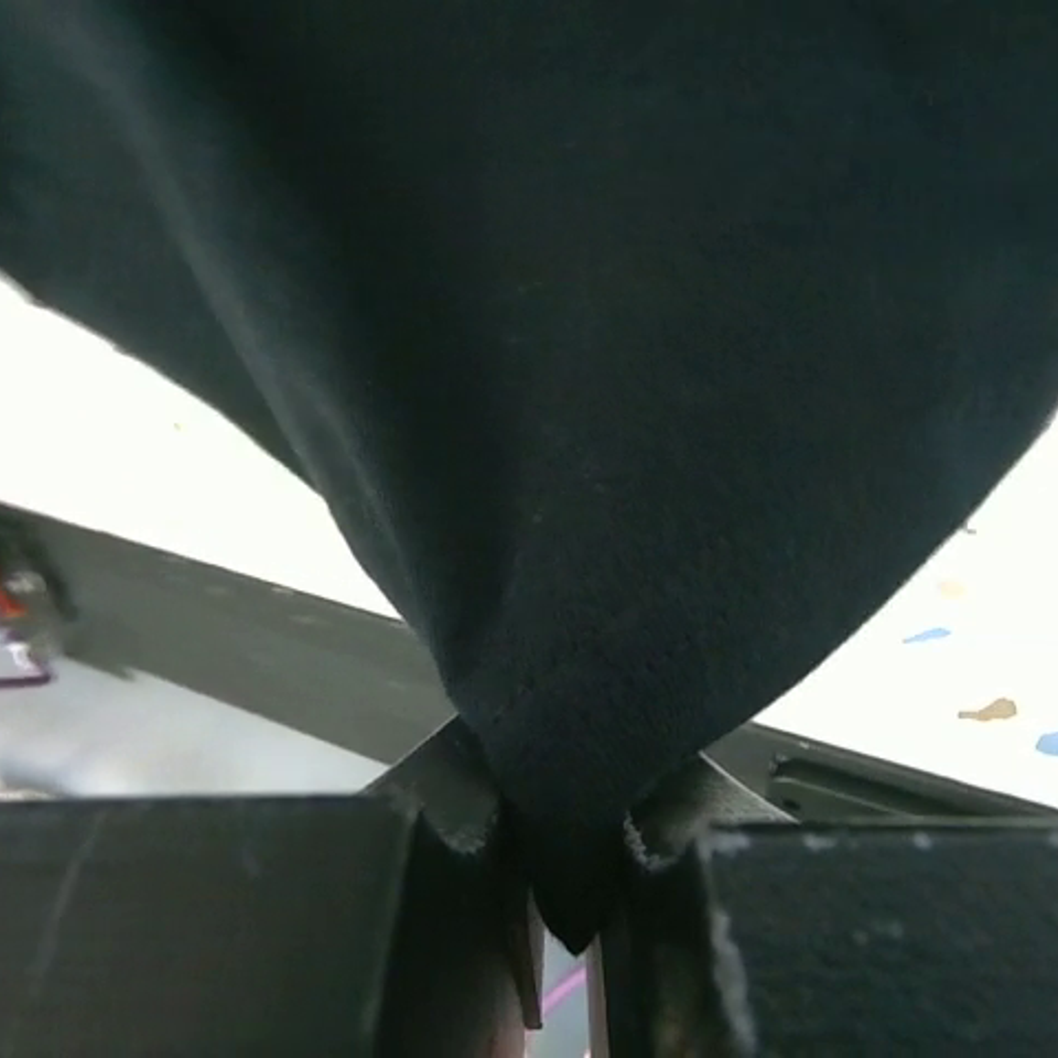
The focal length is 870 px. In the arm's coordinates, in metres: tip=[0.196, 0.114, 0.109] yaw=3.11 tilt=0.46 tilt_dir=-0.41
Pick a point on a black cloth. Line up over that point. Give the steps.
Black cloth: at (761, 276)
Spot straight below the gripper: (741, 363)
Gap right in the image ~ 0.011 m
Gap up in the image ~ 0.040 m
Image right, in the arm's axes = (cos(yaw), sin(yaw)) = (cos(3.11), sin(3.11)) = (-1.000, 0.032)
Image up, in the arm's axes = (-sin(yaw), cos(yaw)) = (-0.032, -1.000)
Move = gap right * image right + gap up * image up = 0.011 * (-1.000, 0.032) + 0.040 * (-0.032, -1.000) = (-0.012, -0.040) m
Target = tip + move = (0.196, 0.114) + (-0.012, -0.040) = (0.184, 0.074) m
Distance to move = sqrt((-0.012)**2 + (-0.040)**2) = 0.042 m
Lined up to begin with (within 0.02 m)? 0.042 >= 0.02, so no
